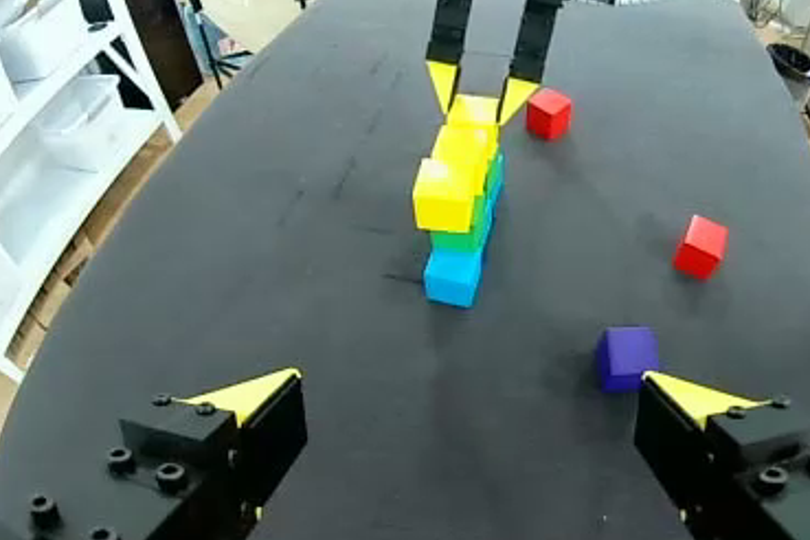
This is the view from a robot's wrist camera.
From the image, the width of the yellow cube at pixel [440, 187] is estimated at 32 mm.
Of the yellow cube at pixel [440, 187] and the red cube at pixel [699, 255], the one with the larger depth is the red cube.
